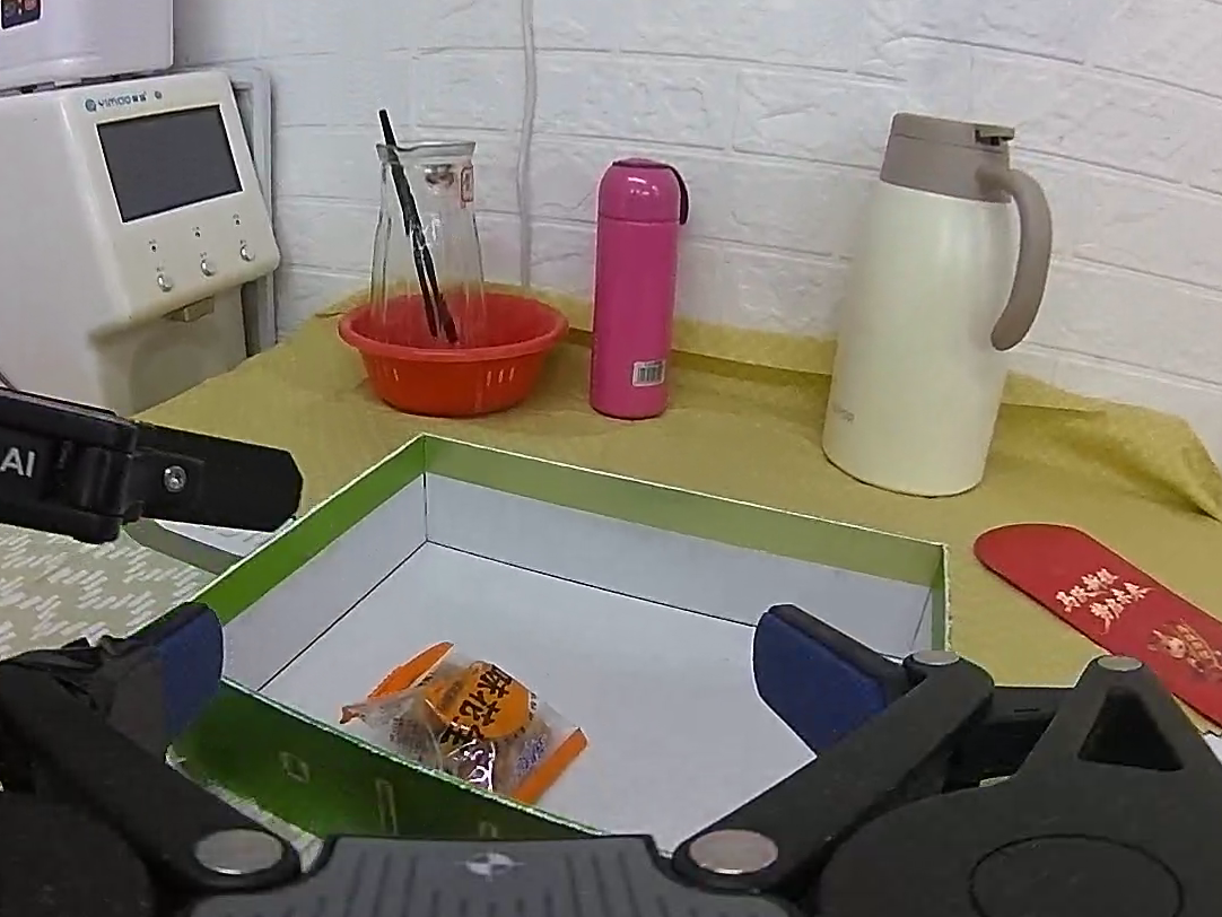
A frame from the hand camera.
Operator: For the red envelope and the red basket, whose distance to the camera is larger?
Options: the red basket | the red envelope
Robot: the red basket
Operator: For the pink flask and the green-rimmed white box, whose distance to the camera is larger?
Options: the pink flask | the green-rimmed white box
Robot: the pink flask
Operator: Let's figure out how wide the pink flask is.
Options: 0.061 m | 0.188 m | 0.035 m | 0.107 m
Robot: 0.061 m
